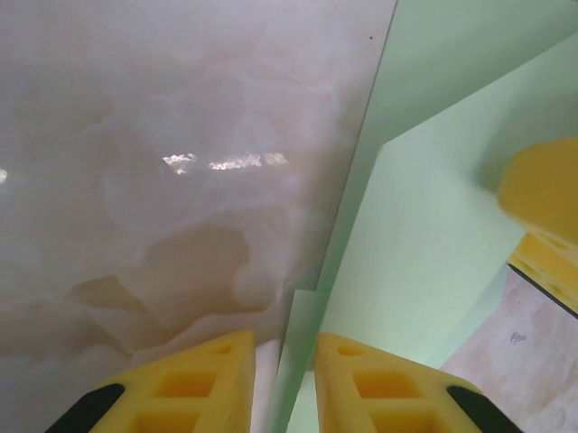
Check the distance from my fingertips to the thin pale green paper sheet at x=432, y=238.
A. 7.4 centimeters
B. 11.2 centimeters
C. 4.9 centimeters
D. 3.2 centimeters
C. 4.9 centimeters
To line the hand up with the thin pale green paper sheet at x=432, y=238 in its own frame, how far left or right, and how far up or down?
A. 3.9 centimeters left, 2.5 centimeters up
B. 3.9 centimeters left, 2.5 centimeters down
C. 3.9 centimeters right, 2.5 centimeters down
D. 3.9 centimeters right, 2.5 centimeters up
D. 3.9 centimeters right, 2.5 centimeters up
